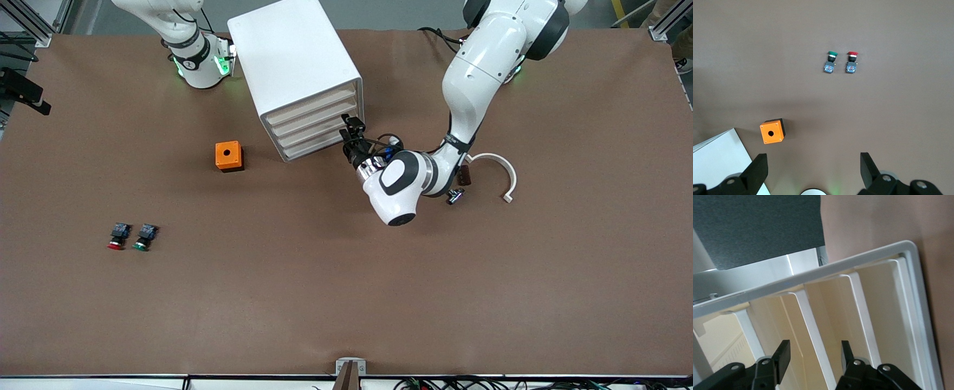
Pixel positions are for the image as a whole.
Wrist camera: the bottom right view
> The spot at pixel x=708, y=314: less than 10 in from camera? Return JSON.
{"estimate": true}
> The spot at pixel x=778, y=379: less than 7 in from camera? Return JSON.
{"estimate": true}
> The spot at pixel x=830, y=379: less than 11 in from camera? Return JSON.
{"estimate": true}
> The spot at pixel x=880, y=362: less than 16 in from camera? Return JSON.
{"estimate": true}
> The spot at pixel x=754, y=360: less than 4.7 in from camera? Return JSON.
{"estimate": false}
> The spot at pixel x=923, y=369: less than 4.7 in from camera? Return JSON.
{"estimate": false}
